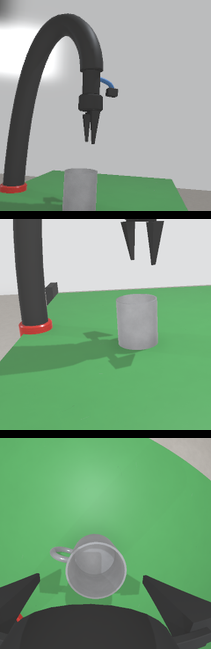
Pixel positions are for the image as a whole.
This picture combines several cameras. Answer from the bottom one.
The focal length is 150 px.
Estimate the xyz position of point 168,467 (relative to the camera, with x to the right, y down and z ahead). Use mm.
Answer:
(150, -172, 310)

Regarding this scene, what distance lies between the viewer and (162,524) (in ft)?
1.084

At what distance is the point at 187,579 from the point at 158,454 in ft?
1.044

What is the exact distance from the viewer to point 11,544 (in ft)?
1.003

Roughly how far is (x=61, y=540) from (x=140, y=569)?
186mm

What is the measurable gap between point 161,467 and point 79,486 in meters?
0.191

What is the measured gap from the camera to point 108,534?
323 mm

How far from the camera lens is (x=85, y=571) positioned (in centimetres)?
32.8

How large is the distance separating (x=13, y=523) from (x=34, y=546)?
7.4 cm

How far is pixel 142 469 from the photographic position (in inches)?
12.02

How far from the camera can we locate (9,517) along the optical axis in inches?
11.62

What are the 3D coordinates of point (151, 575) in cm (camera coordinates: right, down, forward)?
(11.0, 7.5, 34.9)

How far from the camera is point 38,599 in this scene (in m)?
0.334

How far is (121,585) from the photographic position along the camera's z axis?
23.2 cm

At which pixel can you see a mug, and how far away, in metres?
(93, 566), 0.328 metres
